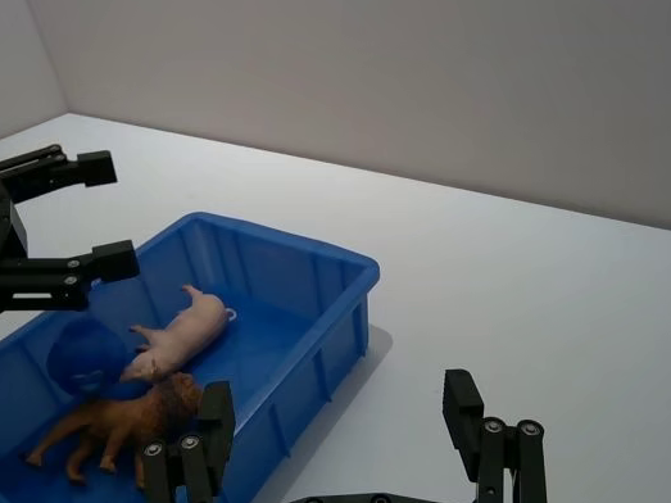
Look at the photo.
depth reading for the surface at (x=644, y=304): 37.9 centimeters
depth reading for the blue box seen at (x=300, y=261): 36.7 centimeters
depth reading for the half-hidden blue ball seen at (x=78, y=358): 30.8 centimeters
